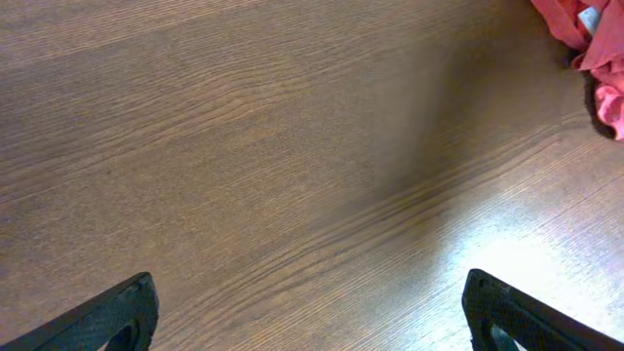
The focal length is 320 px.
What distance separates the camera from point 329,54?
32.8cm

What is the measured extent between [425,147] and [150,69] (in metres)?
0.28

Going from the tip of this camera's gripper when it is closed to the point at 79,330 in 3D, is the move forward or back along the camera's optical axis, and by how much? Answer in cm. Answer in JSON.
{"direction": "back", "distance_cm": 3.1}

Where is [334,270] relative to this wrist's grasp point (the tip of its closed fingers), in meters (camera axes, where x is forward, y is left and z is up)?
(0.193, -0.021, -0.052)

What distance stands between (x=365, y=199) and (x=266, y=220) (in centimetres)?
9.7

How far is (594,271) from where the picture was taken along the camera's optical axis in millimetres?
354

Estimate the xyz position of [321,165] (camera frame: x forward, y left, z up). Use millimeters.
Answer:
(304, -8, 11)

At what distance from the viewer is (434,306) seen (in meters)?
0.30

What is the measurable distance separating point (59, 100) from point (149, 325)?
0.26 metres

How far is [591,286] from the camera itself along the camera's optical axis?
35.0cm

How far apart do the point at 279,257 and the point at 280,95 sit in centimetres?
15.3

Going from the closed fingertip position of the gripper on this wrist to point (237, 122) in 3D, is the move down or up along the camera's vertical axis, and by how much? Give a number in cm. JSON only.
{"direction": "up", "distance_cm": 8.4}

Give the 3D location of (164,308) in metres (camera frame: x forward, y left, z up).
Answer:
(0.251, 0.119, -0.106)

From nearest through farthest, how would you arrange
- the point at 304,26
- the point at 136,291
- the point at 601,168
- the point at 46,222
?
1. the point at 136,291
2. the point at 46,222
3. the point at 304,26
4. the point at 601,168

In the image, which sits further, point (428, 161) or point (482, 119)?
point (482, 119)

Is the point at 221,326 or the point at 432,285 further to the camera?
the point at 432,285

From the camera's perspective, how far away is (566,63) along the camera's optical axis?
15.99 inches

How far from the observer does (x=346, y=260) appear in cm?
29.2

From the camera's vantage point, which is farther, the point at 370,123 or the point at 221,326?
the point at 370,123

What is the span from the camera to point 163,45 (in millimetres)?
290

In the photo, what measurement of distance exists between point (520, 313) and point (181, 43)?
1.054 feet

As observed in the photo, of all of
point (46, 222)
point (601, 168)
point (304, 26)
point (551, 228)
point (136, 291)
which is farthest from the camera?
point (601, 168)

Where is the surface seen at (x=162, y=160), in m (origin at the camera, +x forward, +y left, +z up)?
(0.272, 0.130, 0.014)

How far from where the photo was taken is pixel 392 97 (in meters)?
0.34

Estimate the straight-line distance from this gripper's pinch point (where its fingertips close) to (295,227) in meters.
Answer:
0.19

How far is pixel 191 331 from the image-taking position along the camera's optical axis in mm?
252

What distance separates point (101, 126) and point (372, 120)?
248 mm
